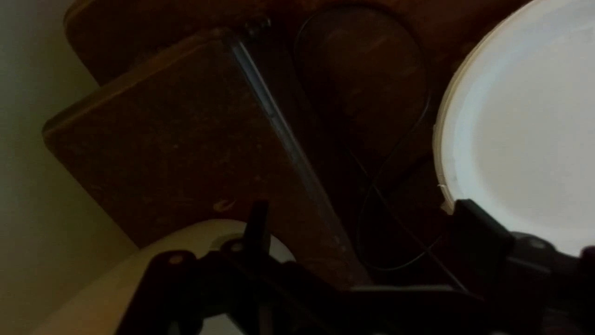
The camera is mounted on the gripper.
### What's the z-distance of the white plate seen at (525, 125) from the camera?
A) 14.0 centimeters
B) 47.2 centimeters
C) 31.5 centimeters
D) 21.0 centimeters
C)

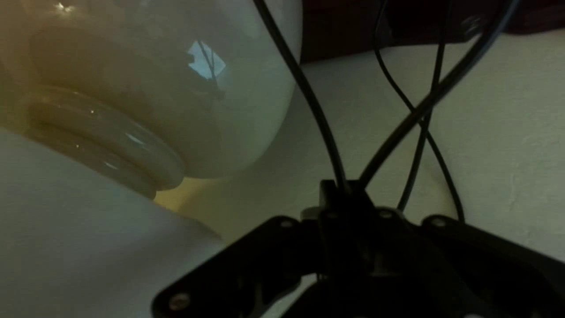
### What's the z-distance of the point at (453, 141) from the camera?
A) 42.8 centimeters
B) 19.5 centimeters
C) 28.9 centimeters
C)

